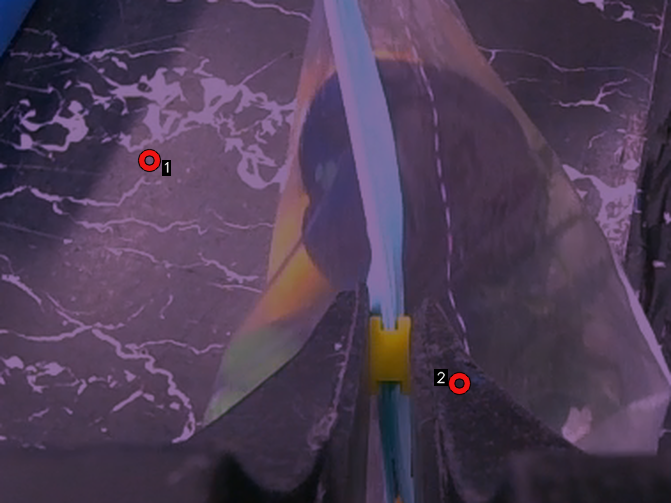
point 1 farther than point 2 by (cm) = 34.1
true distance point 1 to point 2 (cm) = 36.7
